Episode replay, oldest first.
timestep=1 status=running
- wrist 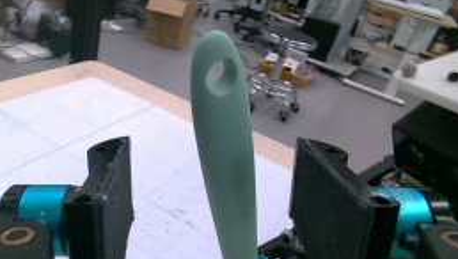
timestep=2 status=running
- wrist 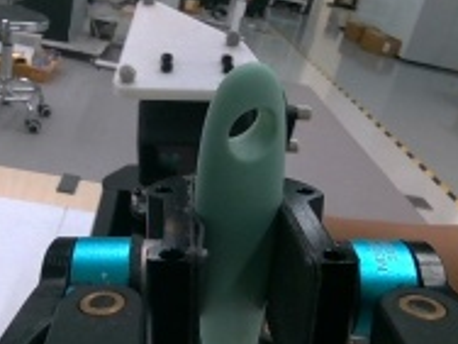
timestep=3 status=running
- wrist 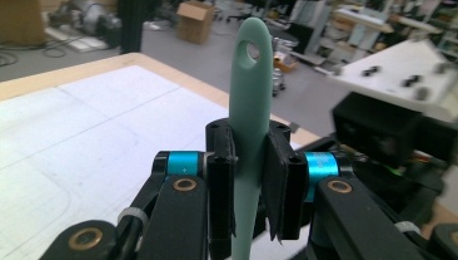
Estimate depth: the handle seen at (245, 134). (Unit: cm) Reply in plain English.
Measured from the camera, the handle seen at (245, 134) is 10 centimetres away.
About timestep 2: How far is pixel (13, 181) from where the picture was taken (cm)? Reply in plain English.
Looking through the camera, pixel (13, 181) is about 56 centimetres away.
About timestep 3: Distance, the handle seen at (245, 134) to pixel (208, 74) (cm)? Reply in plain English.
The real-world distance between the handle seen at (245, 134) and pixel (208, 74) is approximately 226 centimetres.
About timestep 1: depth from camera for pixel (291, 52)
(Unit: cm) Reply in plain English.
In camera coordinates, pixel (291, 52) has a depth of 300 centimetres.
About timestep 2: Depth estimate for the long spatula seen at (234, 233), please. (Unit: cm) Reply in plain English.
As far as I can tell, the long spatula seen at (234, 233) is 9 centimetres from the camera.
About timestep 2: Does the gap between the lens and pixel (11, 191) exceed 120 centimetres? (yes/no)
no
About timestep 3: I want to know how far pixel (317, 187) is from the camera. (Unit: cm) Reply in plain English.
Pixel (317, 187) appears at a camera distance of 7 centimetres.
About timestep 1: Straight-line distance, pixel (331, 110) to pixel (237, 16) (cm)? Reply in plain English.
The 3D distance between pixel (331, 110) and pixel (237, 16) comes to 174 centimetres.
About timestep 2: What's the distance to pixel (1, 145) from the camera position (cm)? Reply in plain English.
Relative to the camera, pixel (1, 145) sits at a depth of 201 centimetres.
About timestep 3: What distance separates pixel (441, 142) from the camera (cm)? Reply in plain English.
From where the picture was taken, pixel (441, 142) is about 13 centimetres away.
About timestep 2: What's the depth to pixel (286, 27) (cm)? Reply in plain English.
Seen from the camera, pixel (286, 27) lies at a depth of 511 centimetres.
